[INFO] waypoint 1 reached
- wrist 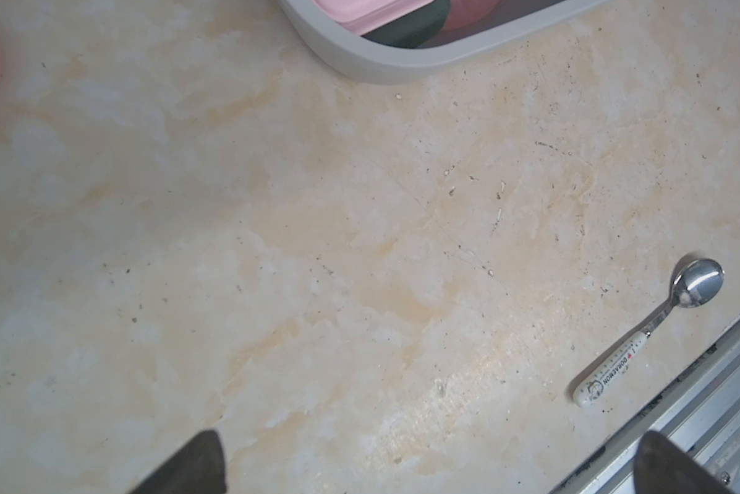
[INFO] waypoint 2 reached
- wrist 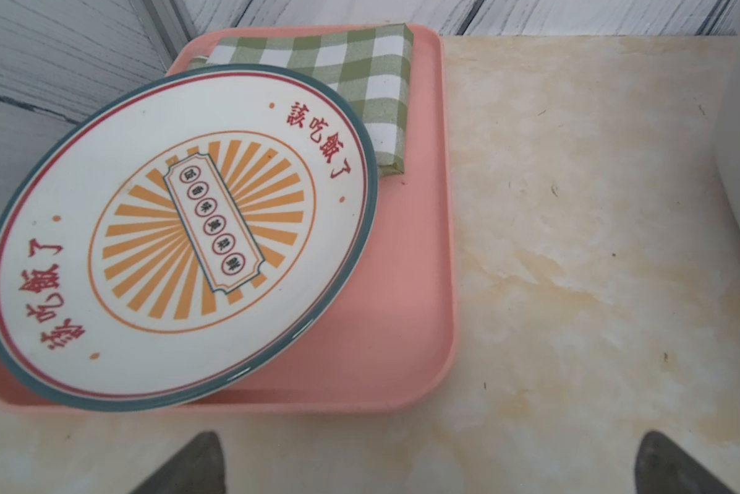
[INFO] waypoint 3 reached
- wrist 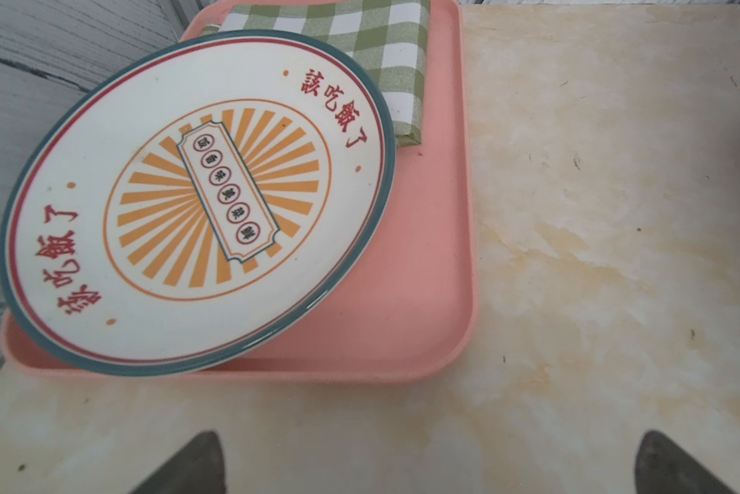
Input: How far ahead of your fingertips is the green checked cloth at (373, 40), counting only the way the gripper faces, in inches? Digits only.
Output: 10.2
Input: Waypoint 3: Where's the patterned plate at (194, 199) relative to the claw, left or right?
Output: left
